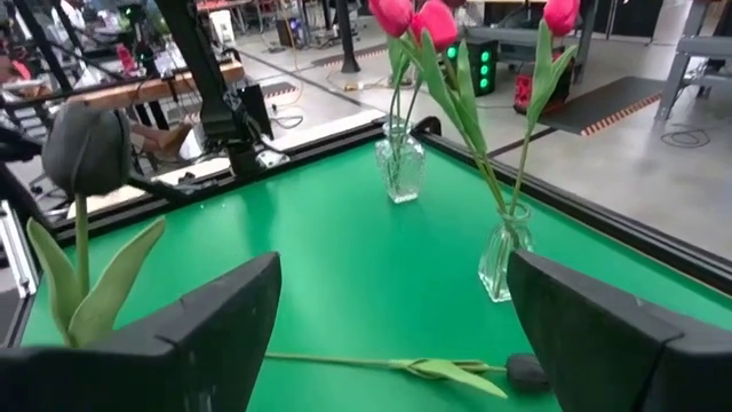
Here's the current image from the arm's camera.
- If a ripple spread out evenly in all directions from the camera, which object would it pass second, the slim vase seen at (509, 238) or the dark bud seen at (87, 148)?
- the slim vase
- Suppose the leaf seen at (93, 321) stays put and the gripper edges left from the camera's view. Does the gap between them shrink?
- yes
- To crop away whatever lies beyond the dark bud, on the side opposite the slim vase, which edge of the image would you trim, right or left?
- left
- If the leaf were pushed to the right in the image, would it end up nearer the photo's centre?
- yes
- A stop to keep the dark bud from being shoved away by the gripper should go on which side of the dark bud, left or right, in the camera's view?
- left
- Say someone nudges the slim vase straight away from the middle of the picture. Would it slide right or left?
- right
